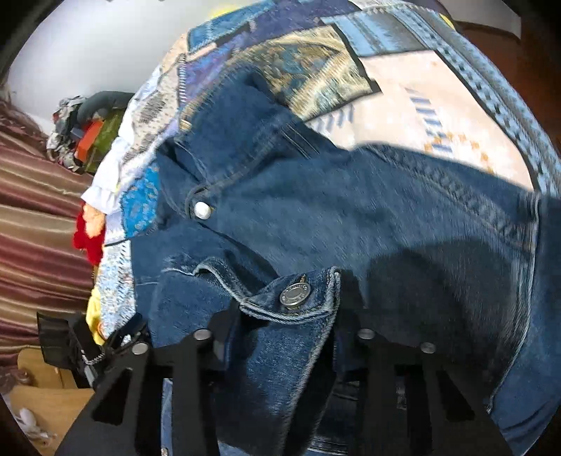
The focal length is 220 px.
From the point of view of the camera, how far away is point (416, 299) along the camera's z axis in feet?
0.298

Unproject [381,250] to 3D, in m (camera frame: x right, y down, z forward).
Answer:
(0.054, 0.007, 0.109)

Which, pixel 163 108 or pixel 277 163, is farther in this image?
pixel 163 108

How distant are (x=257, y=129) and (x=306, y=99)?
0.200ft

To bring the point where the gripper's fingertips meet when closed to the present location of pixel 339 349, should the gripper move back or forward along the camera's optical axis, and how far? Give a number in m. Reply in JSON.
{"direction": "back", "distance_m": 0.059}

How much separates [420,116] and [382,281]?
11.6 centimetres

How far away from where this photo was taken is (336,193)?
0.129 metres

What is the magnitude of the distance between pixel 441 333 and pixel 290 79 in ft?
0.775

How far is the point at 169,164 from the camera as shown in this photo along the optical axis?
220mm

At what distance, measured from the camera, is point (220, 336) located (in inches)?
3.06

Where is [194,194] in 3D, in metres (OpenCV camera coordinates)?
(-0.093, -0.045, 0.212)

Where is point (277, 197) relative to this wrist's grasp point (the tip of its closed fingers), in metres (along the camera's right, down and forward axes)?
(-0.005, -0.066, 0.030)

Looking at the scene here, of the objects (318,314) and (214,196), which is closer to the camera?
(318,314)

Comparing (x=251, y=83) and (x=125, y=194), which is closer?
(x=251, y=83)

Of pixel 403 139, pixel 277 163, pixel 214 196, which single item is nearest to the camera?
pixel 403 139

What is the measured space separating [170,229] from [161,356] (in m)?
0.237

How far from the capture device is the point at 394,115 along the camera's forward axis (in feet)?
0.399

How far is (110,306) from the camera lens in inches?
13.09

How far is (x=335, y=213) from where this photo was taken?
130 millimetres

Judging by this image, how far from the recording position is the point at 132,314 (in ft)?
1.113

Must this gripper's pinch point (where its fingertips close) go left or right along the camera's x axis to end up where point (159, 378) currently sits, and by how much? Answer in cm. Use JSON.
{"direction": "left", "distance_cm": 4.9}

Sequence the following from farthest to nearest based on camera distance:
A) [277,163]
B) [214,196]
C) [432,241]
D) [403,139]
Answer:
[214,196], [277,163], [403,139], [432,241]

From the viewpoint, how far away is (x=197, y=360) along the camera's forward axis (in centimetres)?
6.2

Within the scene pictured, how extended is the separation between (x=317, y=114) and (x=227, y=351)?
0.591ft

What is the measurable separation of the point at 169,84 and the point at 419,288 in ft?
2.088

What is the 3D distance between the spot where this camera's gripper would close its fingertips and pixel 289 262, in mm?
25

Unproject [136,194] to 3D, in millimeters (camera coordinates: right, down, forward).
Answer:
(-294, -86, 355)
